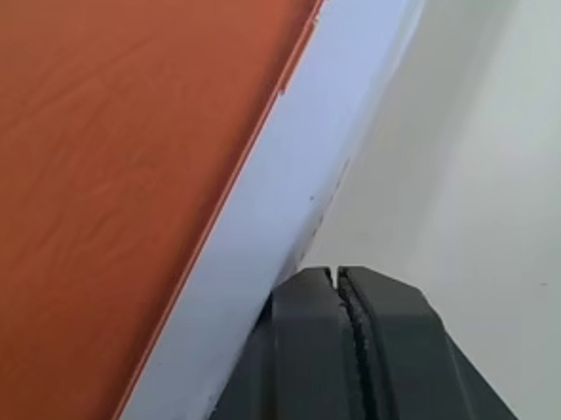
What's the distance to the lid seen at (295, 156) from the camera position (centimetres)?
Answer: 9 centimetres.
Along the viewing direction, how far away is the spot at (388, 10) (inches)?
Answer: 4 inches.
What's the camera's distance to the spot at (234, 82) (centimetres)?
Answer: 10 centimetres.
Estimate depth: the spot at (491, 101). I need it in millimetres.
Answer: 149 millimetres.
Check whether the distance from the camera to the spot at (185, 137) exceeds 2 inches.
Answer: Yep.
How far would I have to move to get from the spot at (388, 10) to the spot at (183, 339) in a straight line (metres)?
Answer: 0.05 metres.
